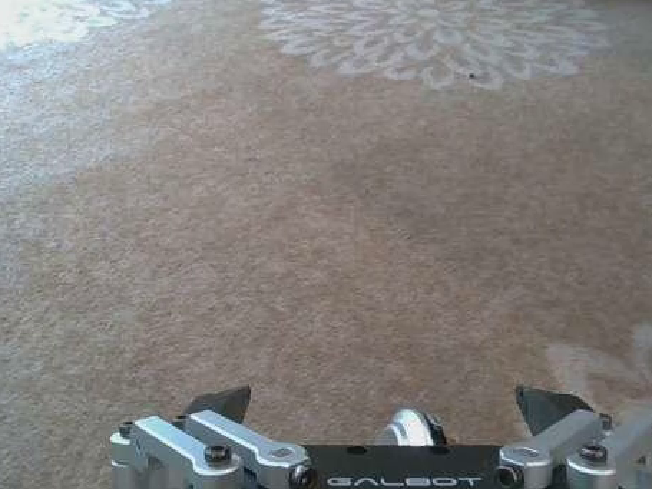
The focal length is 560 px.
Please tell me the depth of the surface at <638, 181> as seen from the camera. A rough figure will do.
about 440 millimetres
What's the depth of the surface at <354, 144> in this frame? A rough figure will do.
about 495 millimetres
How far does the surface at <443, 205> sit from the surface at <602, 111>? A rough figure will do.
about 227 millimetres
